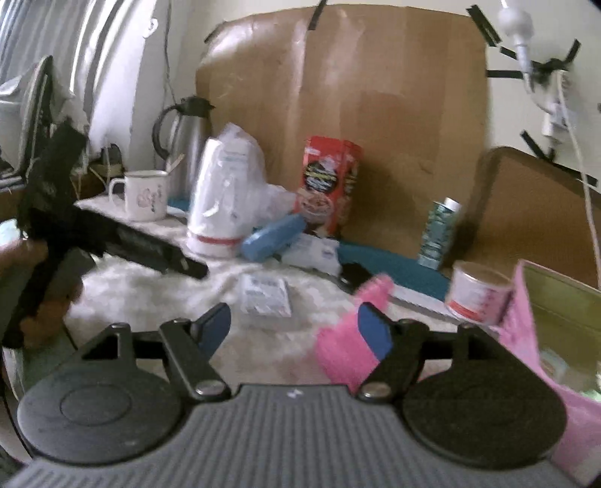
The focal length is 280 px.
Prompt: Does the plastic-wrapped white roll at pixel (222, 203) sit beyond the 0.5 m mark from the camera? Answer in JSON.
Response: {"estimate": false}

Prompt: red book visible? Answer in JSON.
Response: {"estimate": false}

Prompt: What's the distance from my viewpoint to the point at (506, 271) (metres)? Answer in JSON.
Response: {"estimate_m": 0.418}

